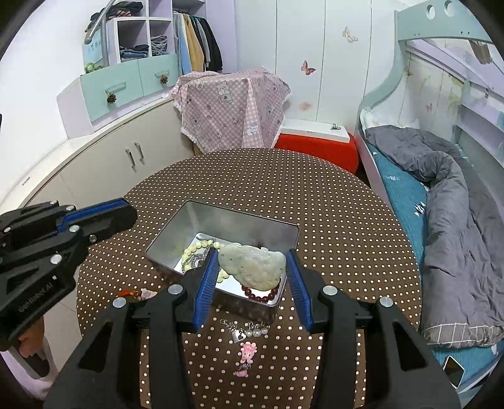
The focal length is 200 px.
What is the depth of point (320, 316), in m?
0.064
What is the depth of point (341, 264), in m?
0.231
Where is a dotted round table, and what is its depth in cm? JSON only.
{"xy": [331, 220], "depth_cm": 29.1}
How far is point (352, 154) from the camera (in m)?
1.331
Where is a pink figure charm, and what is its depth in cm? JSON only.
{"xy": [247, 354], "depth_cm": 15.3}
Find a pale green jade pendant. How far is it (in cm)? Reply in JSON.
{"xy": [252, 266], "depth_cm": 11.4}
